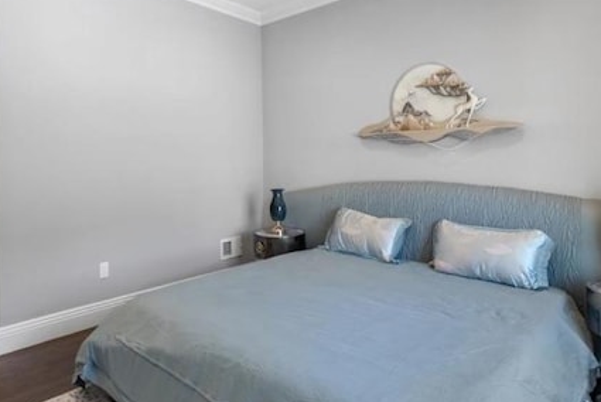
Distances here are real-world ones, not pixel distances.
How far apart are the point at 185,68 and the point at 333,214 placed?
1.84m

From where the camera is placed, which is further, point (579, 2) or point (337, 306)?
point (579, 2)

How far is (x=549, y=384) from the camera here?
155cm

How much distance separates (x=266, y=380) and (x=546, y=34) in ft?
9.03

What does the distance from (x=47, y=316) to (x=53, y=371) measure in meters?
0.54

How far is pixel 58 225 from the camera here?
2.84 metres

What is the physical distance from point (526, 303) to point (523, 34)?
1.78m

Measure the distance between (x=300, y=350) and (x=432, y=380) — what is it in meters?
0.45

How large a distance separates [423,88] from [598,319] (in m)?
1.91

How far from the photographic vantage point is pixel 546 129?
2.84 m

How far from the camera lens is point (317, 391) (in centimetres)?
129

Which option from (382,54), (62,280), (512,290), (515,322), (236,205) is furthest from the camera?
(236,205)

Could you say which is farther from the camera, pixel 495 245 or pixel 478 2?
pixel 478 2

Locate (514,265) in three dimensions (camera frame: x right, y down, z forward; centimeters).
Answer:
(119, 37, 247)

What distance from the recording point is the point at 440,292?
2.32 metres

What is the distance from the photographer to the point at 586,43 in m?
2.70

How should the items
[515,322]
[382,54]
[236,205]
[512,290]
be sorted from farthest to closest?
[236,205] → [382,54] → [512,290] → [515,322]

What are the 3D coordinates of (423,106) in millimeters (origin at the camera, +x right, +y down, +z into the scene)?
(922, -712, 3309)

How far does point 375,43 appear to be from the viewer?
3.58 m

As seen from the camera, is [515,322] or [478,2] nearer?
[515,322]

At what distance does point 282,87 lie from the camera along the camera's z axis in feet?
14.0

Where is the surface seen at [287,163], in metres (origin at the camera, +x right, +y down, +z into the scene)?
(-0.14, -0.38, 4.26)

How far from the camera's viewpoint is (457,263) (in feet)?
8.72
